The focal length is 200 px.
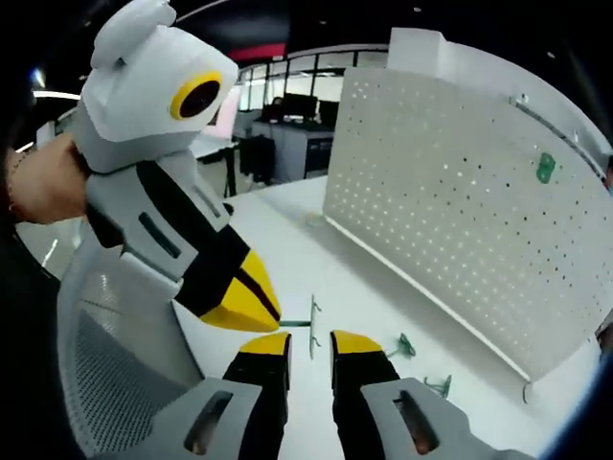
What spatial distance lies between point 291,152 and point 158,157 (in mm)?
2424

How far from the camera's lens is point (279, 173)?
2578mm

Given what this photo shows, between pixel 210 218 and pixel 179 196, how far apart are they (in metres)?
0.023

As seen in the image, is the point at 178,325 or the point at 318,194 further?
the point at 318,194

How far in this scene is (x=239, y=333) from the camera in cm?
25.2

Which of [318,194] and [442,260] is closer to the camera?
[442,260]

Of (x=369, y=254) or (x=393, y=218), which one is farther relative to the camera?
(x=369, y=254)

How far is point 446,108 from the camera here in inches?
8.14

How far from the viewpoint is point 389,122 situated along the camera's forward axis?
0.294 m

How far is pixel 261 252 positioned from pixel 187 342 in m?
0.222

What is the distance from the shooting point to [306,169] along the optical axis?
234.5 cm

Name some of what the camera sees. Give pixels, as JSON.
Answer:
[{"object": "hook assembly", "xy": [312, 329]}]

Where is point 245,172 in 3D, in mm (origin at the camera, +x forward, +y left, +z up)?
(2595, 882, 887)

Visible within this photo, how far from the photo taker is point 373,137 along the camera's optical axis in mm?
332

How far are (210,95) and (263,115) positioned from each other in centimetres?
298.6

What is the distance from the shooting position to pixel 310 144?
215.2 cm

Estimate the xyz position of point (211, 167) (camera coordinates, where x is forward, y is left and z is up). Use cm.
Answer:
(294.6, 163.9, 116.9)

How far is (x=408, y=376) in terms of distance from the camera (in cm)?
21.5
